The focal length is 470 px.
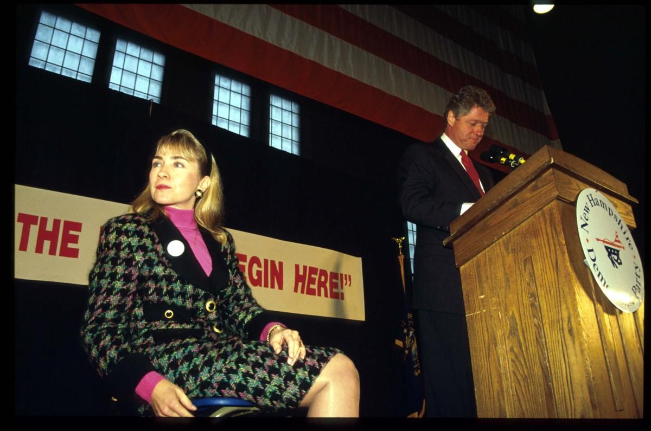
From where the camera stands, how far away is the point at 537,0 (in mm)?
3477

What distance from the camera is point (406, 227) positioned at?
13.0 ft

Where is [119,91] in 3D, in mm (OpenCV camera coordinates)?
(-1142, -686, 2629)

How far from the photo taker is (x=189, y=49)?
2.45m

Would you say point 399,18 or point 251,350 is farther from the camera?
point 399,18

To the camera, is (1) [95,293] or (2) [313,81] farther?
(2) [313,81]

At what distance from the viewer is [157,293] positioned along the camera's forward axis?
124 cm

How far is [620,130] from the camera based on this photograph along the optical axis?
9.78ft

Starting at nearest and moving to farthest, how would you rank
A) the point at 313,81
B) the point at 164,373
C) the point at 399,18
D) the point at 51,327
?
the point at 164,373
the point at 51,327
the point at 313,81
the point at 399,18

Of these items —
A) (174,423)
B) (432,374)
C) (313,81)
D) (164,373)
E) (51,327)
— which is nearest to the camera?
(174,423)

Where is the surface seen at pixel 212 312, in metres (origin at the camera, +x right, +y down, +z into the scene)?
(-0.31, 0.27, 1.31)

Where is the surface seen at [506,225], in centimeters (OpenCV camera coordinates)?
(45, 3, 117)

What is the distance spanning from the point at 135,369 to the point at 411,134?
260 cm

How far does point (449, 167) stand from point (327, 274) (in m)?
1.41

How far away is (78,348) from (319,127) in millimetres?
2376

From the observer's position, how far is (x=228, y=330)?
1433 millimetres

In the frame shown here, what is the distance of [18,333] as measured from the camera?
6.52 ft

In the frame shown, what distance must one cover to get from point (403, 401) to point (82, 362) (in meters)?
2.11

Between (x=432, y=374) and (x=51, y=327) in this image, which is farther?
(x=51, y=327)

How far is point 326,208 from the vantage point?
3.41 metres

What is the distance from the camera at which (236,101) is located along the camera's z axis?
12.0 ft

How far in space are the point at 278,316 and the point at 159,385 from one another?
68.3 inches

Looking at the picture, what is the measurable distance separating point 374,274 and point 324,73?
4.85 ft
